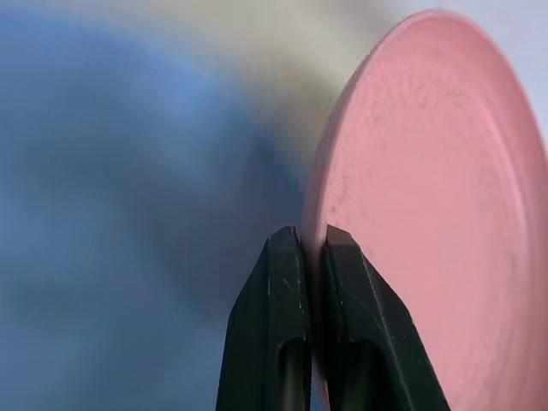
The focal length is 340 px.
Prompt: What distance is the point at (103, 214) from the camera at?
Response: Depth: 13.0 cm.

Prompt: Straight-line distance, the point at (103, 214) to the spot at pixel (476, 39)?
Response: ~18.6 cm

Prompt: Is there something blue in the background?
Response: Yes, there is a blurry blue area in the background.

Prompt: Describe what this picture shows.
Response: A black gripper is holding a pink plate-like dish by its rim, with a blurry blue area and a pale surface behind it.

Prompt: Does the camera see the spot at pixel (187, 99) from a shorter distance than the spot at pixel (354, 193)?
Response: no

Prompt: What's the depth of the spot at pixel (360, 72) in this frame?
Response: About 11.1 cm from the camera.

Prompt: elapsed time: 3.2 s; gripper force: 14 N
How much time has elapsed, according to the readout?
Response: 3.2 seconds

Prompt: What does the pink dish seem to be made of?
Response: Probably plastic

